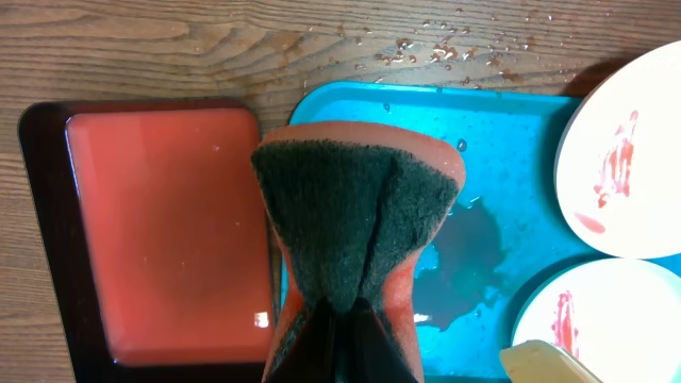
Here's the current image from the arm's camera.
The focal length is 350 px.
Operator: Guess how far point (99, 327) is from the lens. Measure in centimeters. Just the number.
Robot: 33.7
Operator: Guess how far the sponge @ (356, 213) is from the lens. Measure in centimeters. Just the number.
Robot: 8.4
Operator: Guess how far point (362, 87) is from the lens. Measure in centimeters. Just the number.
Robot: 29.0
Operator: Guess how far point (418, 51) is from the lens. Measure in centimeters. Just the number.
Robot: 29.6
Operator: Guess how far point (135, 183) is from the lens. Measure in centimeters. Just the number.
Robot: 31.4
Operator: Guess how far point (315, 207) is from the lens. Measure in centimeters. Just the number.
Robot: 8.4
